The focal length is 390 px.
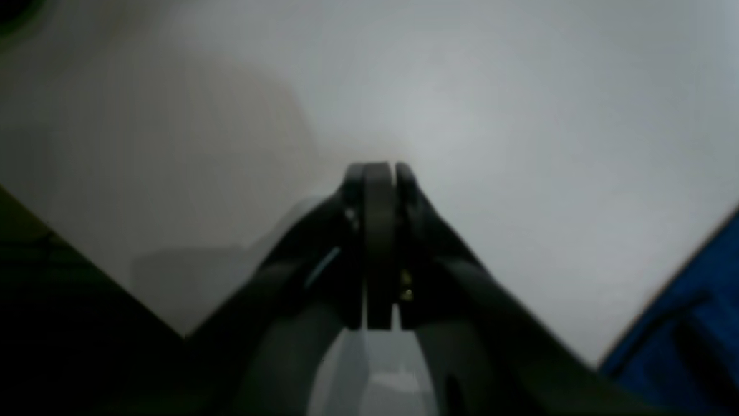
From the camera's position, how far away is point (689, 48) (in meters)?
0.146

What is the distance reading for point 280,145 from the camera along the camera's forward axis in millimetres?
172

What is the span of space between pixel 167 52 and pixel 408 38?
119mm

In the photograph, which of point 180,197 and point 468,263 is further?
point 180,197

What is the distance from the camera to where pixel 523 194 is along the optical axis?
0.487 feet

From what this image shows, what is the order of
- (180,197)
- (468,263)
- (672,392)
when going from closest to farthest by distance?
(468,263) → (672,392) → (180,197)

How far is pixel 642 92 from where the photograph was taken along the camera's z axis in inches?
5.77

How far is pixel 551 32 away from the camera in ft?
0.517

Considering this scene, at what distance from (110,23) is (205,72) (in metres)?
0.067

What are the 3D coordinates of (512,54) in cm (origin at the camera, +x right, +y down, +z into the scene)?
(5.9, -6.3, 15.9)

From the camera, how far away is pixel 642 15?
15.2 cm

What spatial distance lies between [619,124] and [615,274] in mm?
57

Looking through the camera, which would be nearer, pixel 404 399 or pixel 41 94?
pixel 404 399

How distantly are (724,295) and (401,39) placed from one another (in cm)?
15.4

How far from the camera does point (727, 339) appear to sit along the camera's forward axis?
12.5cm

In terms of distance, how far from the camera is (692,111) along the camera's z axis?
142 millimetres

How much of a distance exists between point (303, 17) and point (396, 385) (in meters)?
0.165

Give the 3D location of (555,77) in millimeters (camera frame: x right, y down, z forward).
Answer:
(74, -52, 154)

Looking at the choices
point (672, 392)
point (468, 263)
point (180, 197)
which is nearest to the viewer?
point (468, 263)

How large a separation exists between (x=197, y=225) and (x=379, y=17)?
0.403 ft

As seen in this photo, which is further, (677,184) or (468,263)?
(677,184)

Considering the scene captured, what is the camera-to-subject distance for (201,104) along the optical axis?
18.4 centimetres

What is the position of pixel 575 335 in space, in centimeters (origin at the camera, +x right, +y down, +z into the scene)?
(7.3, 4.5, 13.6)
